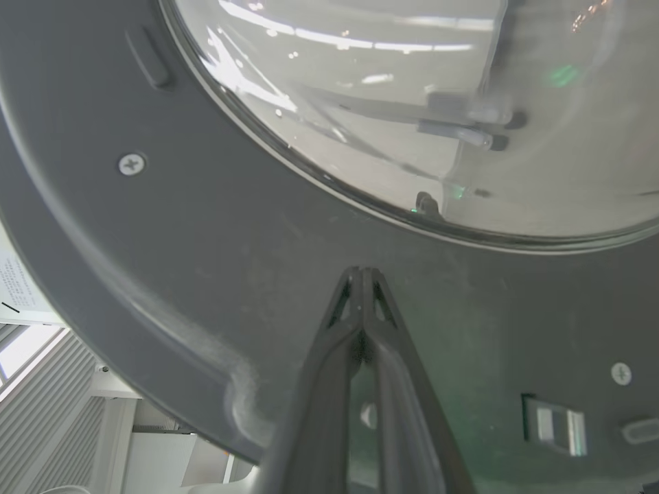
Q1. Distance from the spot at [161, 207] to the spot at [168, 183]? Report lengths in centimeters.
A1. Approximately 0.8 centimeters.

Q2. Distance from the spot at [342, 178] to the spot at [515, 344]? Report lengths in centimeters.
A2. Approximately 7.6 centimeters.

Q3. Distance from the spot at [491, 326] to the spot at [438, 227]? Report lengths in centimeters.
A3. Approximately 3.6 centimeters.

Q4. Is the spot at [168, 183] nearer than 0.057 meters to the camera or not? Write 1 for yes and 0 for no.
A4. 0

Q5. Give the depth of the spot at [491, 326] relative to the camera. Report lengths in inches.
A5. Its depth is about 4.0 inches.

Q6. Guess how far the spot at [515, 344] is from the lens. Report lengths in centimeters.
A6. Around 10.0 centimeters.

